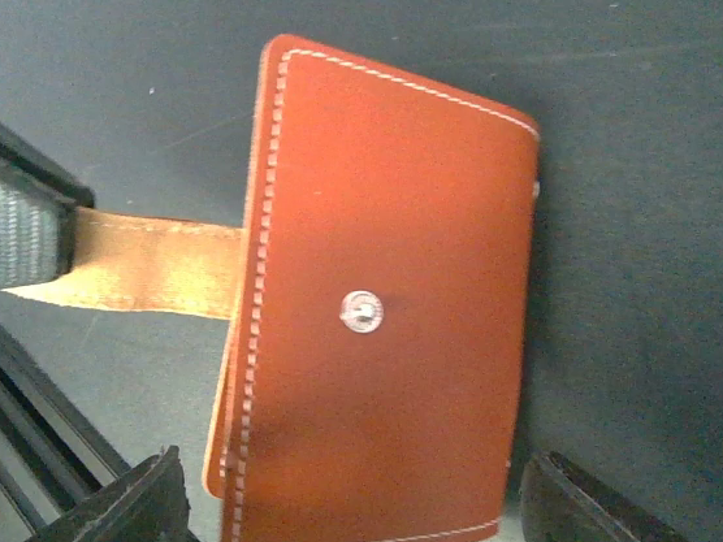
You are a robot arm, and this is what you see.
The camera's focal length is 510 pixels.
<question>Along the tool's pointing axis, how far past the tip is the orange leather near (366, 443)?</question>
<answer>about 1.1 centimeters</answer>
